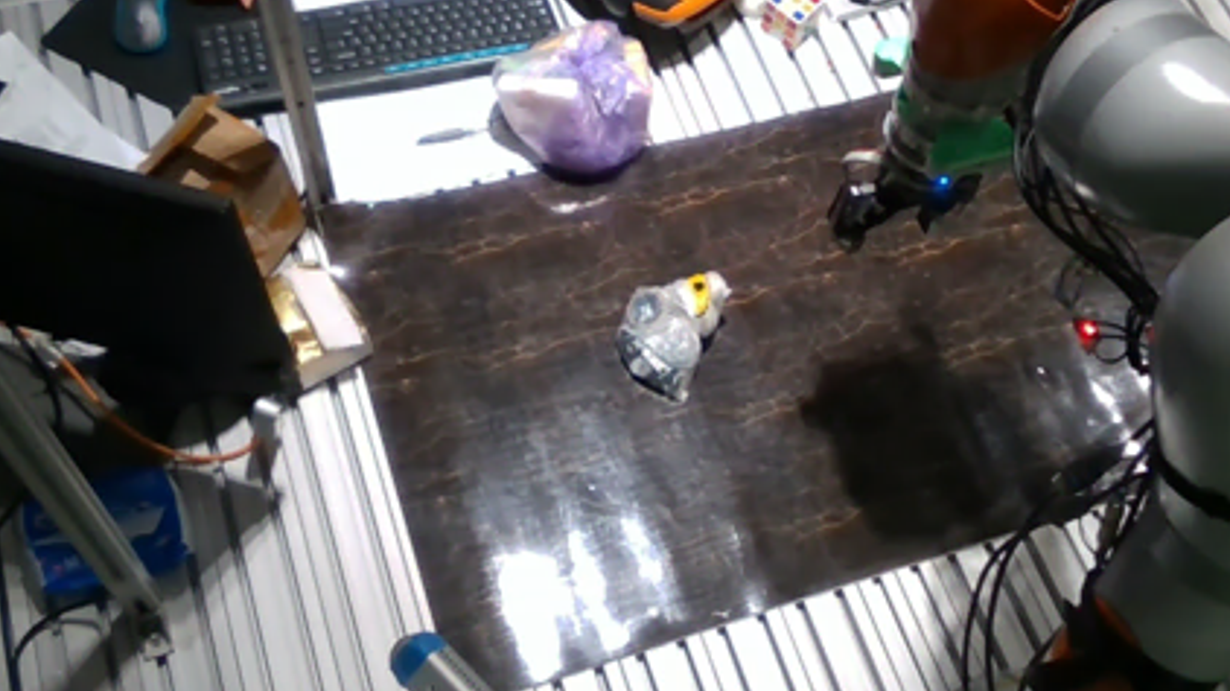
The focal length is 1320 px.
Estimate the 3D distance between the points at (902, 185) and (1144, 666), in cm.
49.6
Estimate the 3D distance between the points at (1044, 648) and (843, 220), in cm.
45.6
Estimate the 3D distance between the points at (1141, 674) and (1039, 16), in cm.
47.9
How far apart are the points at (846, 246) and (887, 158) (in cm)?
12.6
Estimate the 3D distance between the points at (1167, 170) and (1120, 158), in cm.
2.9
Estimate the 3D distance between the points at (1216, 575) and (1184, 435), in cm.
13.2
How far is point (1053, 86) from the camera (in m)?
0.883
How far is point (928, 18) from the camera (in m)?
1.019
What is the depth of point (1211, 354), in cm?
71.9
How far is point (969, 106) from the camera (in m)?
1.080
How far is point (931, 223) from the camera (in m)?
1.335
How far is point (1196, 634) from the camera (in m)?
0.885
